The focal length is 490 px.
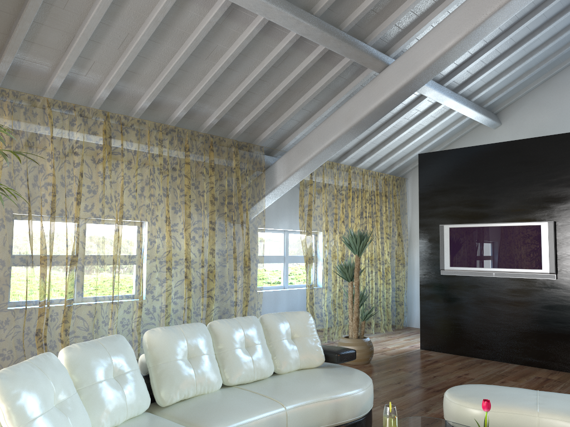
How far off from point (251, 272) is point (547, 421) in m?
8.87

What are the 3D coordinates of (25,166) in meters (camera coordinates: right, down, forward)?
(-4.91, -0.89, 9.33)

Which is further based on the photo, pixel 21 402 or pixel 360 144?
pixel 360 144

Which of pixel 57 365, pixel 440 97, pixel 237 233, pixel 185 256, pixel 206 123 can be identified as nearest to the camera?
pixel 57 365

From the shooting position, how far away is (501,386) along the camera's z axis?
3.35 metres

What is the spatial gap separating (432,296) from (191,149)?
6.15m

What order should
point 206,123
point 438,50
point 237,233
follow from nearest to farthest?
point 438,50 → point 206,123 → point 237,233

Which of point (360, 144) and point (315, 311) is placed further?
point (315, 311)

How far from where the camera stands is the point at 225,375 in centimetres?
310

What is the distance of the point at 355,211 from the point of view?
1831 cm

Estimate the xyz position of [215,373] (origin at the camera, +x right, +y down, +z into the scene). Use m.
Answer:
(-0.42, 0.98, 3.02)

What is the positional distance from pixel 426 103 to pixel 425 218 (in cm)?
160

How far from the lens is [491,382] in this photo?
4836 millimetres

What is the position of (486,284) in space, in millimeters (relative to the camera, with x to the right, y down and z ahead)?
(2424, 862, 5947)

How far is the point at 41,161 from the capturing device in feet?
31.1

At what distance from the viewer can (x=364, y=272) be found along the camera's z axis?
19.2 meters

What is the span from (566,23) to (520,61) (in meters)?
0.66

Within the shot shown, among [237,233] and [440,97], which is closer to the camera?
[440,97]

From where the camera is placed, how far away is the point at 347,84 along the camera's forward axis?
5782 mm

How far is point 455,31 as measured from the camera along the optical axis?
4714mm

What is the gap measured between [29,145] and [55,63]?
20.0 feet

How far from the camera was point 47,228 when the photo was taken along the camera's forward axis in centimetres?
919

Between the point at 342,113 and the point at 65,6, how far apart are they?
3006 millimetres
